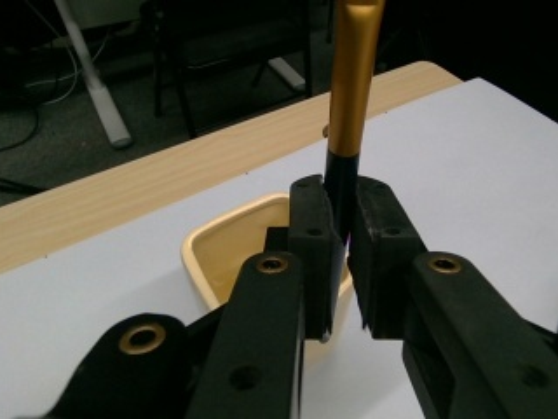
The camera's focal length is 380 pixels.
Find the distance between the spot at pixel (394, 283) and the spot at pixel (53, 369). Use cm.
Best guess: 29.8cm.
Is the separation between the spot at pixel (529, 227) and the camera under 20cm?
no
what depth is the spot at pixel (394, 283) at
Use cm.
I'd estimate 7.9cm.
